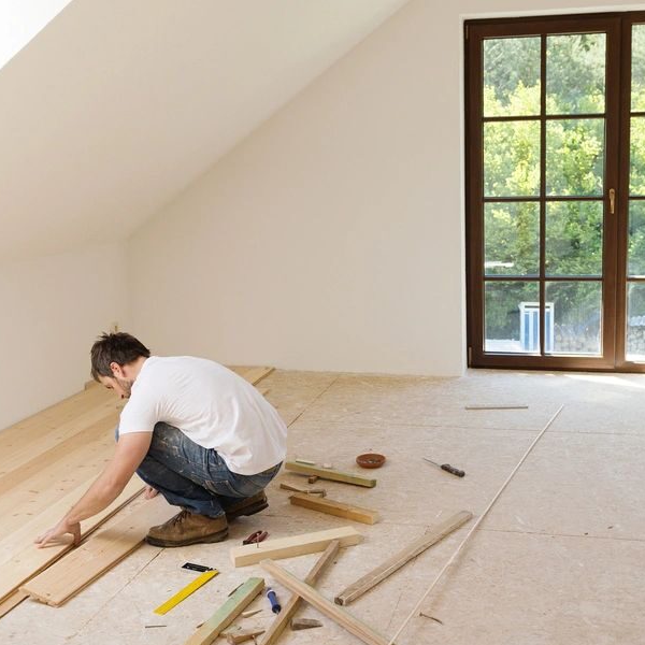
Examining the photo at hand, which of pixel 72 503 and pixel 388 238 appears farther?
pixel 388 238

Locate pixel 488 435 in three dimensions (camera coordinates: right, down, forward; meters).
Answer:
(0.83, 0.56, 4.50)

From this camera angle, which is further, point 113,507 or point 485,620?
point 113,507

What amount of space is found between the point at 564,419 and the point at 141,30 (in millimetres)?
2837

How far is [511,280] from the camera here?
18.7 ft

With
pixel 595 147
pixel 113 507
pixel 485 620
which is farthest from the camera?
pixel 595 147

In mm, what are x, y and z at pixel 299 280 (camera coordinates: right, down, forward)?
(-148, -276, 5888)

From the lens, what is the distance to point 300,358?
5.97 meters

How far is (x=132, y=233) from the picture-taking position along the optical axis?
6.14 meters

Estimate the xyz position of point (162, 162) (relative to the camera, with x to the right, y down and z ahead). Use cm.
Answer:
(-89, -89, 506)

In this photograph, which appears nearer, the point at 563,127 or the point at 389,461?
the point at 389,461

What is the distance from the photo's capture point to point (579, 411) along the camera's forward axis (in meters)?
4.85

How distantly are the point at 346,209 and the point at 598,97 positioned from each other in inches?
65.4

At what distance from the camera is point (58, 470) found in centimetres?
418

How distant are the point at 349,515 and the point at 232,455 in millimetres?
585

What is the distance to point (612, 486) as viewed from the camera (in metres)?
3.76

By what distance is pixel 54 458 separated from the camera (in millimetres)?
4343

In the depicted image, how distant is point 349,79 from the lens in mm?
5549

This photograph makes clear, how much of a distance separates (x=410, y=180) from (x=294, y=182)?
2.46 ft

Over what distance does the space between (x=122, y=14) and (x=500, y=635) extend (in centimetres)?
239

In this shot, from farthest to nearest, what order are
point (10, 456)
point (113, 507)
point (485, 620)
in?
1. point (10, 456)
2. point (113, 507)
3. point (485, 620)

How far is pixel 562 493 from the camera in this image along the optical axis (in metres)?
3.70

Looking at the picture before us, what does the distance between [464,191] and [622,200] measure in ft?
3.12
